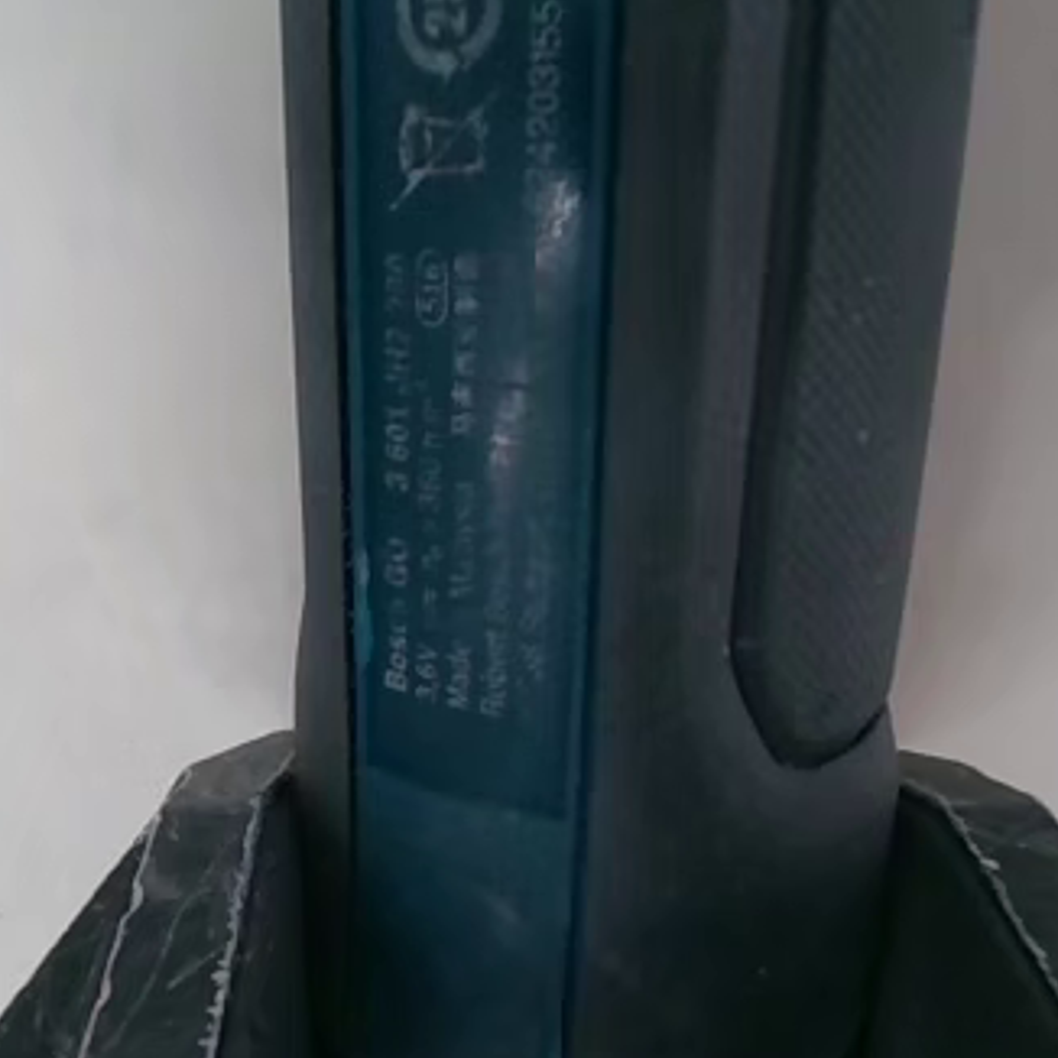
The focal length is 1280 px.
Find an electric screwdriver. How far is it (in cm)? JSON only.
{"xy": [631, 108], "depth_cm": 5.7}
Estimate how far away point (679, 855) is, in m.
0.07
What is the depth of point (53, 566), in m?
0.11
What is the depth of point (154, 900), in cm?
7.2
